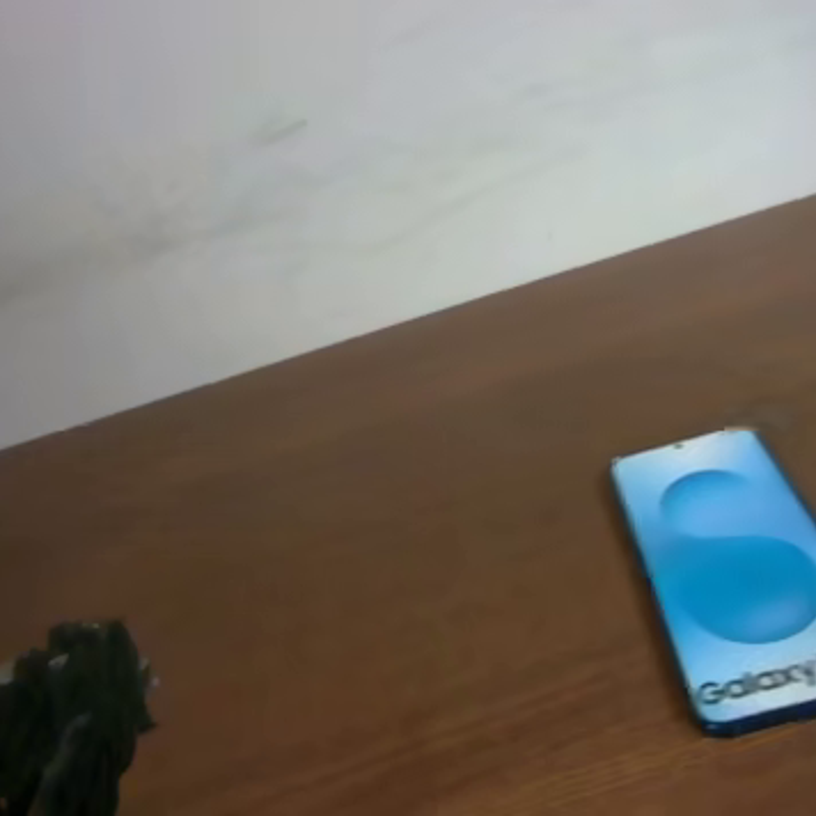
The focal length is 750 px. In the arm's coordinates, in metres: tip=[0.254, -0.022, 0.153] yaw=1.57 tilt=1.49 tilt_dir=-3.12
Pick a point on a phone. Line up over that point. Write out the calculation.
Phone: at (762, 599)
Where the gripper would land: below the image
Offset right in the image ≈ 0.061 m
Offset up in the image ≈ 0.144 m
Image right, in the arm's axes = (cos(yaw), sin(yaw)) = (cos(1.57), sin(1.57)) = (0.001, 1.000)
Image up, in the arm's axes = (-sin(yaw), cos(yaw)) = (-1.000, 0.001)
Move = offset right · image right + offset up · image up = 0.061 · (0.001, 1.000) + 0.144 · (-1.000, 0.001) = (-0.144, 0.061) m
New position = tip + move = (0.254, -0.022) + (-0.144, 0.061) = (0.110, 0.039) m
Distance to move = √((-0.144)² + 0.061²) = 0.156 m
Lined up before moving (within 0.02 m)? 0.156 ≥ 0.02, so no
